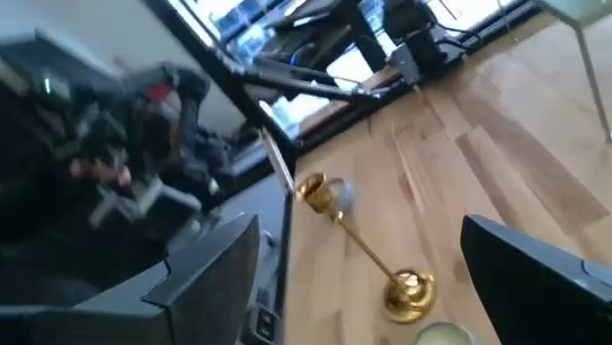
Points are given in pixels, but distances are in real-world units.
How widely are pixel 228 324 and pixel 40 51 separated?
9.709 feet

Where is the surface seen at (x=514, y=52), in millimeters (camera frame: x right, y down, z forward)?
(367, -211, 611)

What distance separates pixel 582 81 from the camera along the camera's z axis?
1.529 ft

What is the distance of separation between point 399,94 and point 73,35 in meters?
2.799

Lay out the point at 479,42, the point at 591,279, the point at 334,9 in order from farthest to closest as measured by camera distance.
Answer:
the point at 334,9
the point at 479,42
the point at 591,279

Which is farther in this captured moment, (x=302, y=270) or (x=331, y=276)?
(x=302, y=270)

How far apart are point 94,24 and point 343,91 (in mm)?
2718

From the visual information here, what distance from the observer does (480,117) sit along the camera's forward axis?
54.9cm

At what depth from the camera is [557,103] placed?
47.0cm

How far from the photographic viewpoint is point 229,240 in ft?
0.283

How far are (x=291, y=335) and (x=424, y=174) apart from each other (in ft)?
0.970

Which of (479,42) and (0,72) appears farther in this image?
(0,72)

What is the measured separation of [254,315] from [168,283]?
44.5 centimetres

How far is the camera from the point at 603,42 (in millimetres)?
492

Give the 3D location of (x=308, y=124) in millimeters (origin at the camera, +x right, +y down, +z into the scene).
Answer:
(8, -117, 894)

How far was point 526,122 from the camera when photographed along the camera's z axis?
48.2 cm

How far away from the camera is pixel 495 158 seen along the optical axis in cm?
47.3

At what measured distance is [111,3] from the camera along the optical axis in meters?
2.765

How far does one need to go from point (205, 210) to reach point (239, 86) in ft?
1.143

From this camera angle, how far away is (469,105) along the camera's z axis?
588 mm

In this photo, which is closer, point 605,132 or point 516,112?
point 605,132

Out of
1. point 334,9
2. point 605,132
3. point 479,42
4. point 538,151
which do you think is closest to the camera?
point 605,132

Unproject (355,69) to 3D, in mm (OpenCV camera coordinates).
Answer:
(178, -366, 1281)
